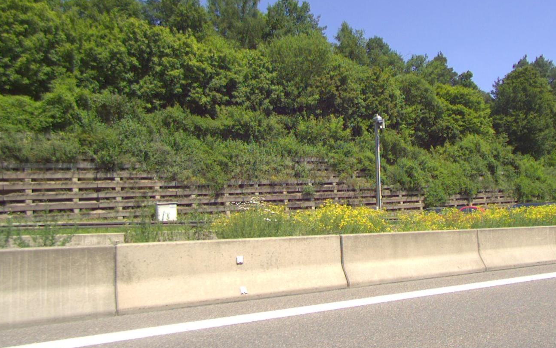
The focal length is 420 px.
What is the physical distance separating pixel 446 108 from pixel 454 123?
5.21 metres

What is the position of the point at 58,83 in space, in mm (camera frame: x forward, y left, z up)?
(26948, 13493, 5317)

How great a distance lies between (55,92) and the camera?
26480 millimetres

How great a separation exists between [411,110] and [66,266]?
157ft

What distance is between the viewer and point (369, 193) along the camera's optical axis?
3695 centimetres

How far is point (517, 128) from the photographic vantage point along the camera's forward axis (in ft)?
194

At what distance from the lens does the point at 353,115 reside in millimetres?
43423

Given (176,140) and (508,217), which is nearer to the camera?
(508,217)

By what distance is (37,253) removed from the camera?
16.3 feet

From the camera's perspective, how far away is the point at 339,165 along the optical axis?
1406 inches

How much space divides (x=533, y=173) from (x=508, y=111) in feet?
47.2

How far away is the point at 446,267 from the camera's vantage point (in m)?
7.93

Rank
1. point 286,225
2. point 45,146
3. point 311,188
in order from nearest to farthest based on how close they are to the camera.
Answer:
point 286,225
point 45,146
point 311,188

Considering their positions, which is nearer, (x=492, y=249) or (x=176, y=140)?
(x=492, y=249)

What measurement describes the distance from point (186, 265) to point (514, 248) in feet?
24.2

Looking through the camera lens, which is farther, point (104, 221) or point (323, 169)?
point (323, 169)

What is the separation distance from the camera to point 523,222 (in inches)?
409

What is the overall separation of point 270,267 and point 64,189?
2303 cm

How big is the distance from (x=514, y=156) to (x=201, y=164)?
37.5m

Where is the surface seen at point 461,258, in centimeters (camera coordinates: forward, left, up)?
(827, -367, -162)

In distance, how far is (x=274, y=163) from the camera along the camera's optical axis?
108 feet

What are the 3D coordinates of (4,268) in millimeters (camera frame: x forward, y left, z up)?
(4786, 3035, -1008)

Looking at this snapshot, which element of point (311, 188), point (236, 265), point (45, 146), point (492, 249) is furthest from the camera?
point (311, 188)
